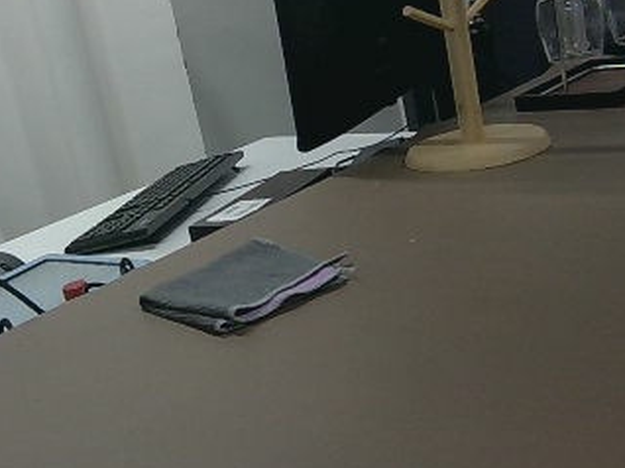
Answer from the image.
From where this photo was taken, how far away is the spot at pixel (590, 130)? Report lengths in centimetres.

97.1 cm

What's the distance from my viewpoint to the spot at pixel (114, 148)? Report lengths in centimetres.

271.8 cm

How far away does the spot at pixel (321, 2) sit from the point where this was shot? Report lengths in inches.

40.8 in

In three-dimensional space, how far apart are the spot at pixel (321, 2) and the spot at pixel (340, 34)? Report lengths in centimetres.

5.3 cm

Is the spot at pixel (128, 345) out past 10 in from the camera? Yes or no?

yes

